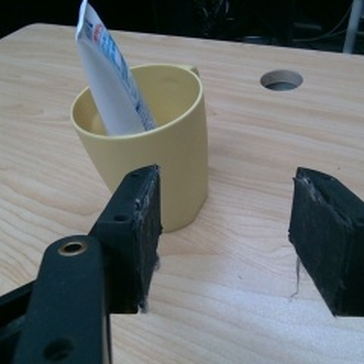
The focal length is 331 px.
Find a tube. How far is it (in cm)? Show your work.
Location: (109, 78)
Edges: (79, 21), (133, 132)
Span in pixels = √((133 - 79)² + (132 - 21)²) = 123 px
True span ≈ 6.1 cm
Depth = focal length · true span / span in pixels = 331 · 6.1 / 123 = 16.4 cm
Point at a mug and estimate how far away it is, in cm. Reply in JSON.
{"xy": [147, 147], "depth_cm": 18.7}
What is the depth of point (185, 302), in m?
0.217
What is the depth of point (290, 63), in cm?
42.1
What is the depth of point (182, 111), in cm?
25.1
